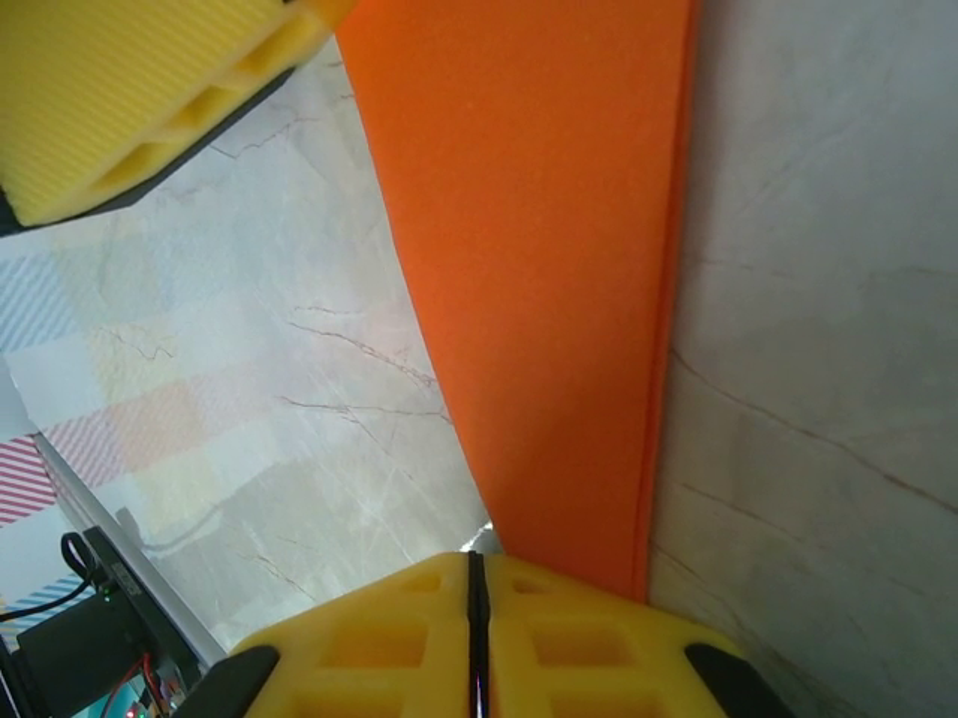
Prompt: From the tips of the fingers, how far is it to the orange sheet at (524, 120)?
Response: 0.07 m.

